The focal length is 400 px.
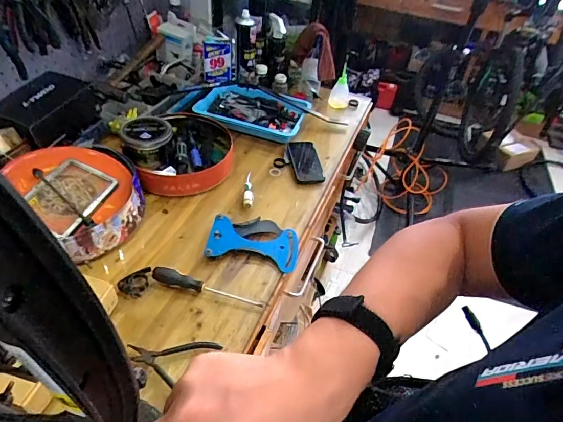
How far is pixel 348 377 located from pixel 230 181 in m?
0.82

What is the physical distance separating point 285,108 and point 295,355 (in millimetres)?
1098

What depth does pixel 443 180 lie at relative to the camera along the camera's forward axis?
2582 millimetres

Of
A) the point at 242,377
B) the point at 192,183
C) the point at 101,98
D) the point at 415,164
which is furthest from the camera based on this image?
the point at 415,164

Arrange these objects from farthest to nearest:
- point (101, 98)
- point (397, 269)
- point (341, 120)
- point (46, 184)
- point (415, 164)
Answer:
1. point (415, 164)
2. point (341, 120)
3. point (101, 98)
4. point (46, 184)
5. point (397, 269)

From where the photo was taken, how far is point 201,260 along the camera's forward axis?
85.1 centimetres

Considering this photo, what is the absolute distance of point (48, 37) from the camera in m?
0.97

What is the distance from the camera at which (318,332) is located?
289 mm

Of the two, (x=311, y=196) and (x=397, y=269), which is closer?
(x=397, y=269)

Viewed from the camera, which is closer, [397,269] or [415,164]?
[397,269]

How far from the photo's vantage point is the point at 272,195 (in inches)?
41.15

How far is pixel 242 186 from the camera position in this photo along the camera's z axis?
41.77 inches

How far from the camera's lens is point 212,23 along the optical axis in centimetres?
136.3

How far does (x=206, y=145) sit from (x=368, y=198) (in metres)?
1.36

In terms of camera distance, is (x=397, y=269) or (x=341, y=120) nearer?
(x=397, y=269)

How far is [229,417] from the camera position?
0.23 m

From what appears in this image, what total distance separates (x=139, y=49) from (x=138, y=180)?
531mm

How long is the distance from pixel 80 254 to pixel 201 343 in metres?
0.31

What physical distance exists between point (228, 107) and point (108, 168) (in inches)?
19.00

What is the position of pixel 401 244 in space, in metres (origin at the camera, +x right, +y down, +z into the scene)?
(0.114, 0.032, 0.378)

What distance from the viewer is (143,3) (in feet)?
3.94

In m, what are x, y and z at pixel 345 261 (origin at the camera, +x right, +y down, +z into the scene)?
(0.306, 0.241, 1.887)

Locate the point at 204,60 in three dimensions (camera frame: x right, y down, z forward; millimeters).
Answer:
(-246, -482, 1282)
